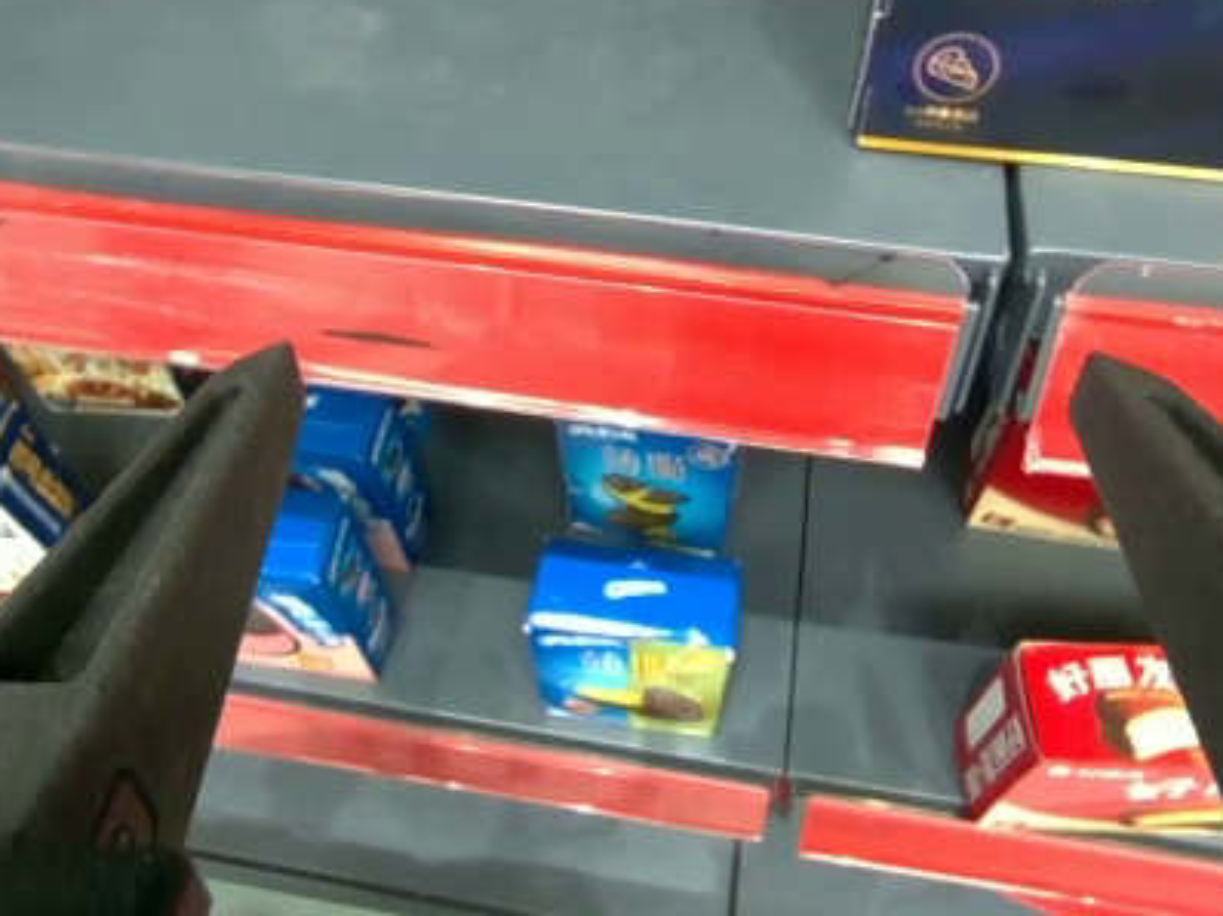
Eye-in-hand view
- To pick up the blue box seen at (631, 625), how wide is it across?
- Something like 99 millimetres.
- In this picture, how far from the camera is the blue box seen at (631, 625)?
- Looks like 473 millimetres.
